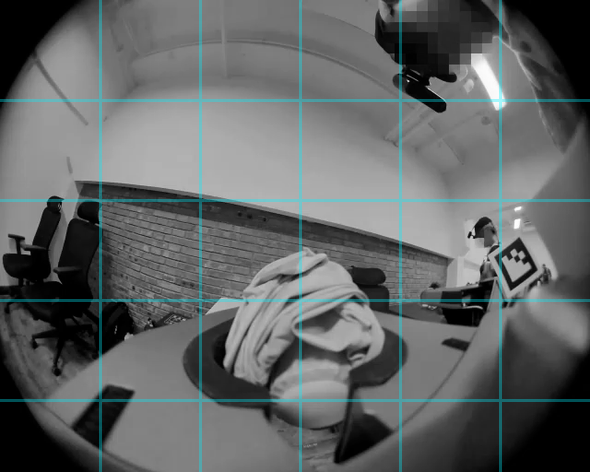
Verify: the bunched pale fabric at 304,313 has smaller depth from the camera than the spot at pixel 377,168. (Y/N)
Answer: Y.
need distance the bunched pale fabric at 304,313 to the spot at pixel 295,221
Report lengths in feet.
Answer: 3.6 feet.
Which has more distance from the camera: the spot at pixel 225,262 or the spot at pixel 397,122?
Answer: The spot at pixel 397,122.
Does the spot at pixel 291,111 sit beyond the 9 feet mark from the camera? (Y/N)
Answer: N.
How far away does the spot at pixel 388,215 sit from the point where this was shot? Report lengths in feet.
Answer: 4.1 feet.
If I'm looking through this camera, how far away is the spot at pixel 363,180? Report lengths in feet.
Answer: 4.1 feet.
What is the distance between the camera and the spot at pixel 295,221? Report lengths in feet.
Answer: 3.8 feet.
